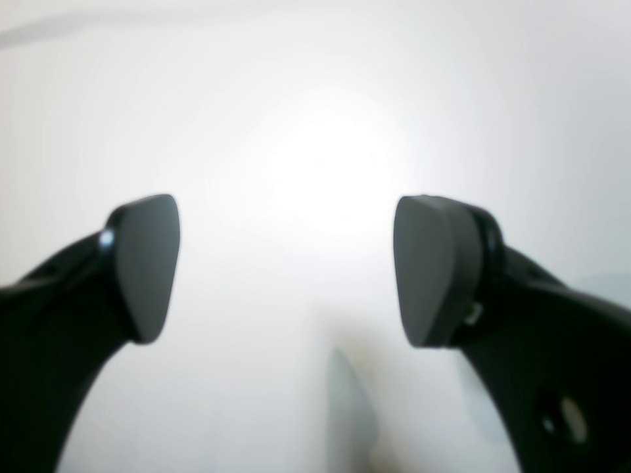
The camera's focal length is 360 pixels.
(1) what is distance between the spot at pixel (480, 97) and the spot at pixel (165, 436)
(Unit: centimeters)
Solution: The distance is about 29.0 centimeters.
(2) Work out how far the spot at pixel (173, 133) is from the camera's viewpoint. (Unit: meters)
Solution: It's about 0.256 meters away.
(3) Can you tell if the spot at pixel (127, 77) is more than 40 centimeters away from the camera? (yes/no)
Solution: no
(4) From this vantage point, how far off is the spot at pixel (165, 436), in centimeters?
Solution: The spot at pixel (165, 436) sits about 24.2 centimeters away.
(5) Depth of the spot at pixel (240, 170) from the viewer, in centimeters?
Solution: About 23.9 centimeters.
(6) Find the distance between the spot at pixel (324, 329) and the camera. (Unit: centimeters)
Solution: Looks like 20.9 centimeters.
